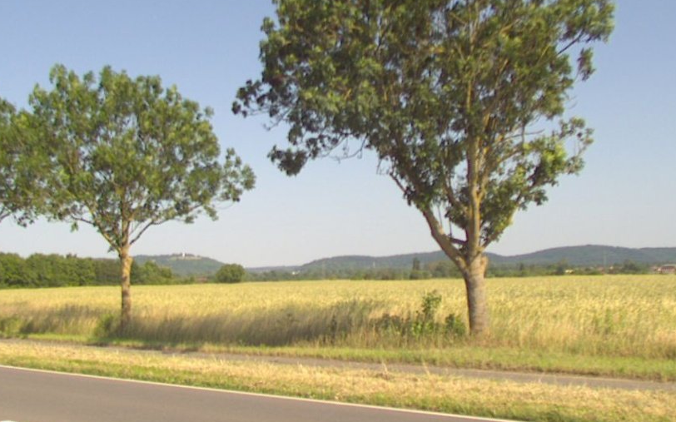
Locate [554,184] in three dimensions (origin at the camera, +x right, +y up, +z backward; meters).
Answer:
(4.76, 0.55, -19.06)

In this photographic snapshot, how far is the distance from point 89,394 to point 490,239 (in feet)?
35.3

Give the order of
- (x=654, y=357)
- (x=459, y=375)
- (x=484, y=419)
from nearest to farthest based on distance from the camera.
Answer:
(x=484, y=419)
(x=459, y=375)
(x=654, y=357)

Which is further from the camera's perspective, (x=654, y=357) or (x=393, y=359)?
(x=393, y=359)

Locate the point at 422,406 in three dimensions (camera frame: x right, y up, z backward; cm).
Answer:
(107, -244, -1066)

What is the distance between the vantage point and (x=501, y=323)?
22.6 meters

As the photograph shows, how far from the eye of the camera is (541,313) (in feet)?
74.7

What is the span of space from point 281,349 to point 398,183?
5.44 m

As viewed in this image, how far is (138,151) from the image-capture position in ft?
93.1

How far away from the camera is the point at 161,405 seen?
1061 centimetres

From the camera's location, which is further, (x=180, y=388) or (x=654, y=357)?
(x=654, y=357)

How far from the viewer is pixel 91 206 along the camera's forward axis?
27.2 metres

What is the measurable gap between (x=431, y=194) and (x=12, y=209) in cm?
2745

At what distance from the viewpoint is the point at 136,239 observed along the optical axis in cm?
2966

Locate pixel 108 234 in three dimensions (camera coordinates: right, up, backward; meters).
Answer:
(-9.15, -0.89, -32.45)

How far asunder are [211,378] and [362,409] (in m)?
4.19

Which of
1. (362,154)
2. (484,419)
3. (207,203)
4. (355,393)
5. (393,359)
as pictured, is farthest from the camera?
(207,203)

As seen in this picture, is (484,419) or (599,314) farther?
(599,314)

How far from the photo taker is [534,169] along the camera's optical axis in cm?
1931

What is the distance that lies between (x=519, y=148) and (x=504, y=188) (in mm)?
958

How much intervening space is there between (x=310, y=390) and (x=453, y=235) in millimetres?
9869

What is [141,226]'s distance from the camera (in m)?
30.4

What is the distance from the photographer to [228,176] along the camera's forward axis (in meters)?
29.5
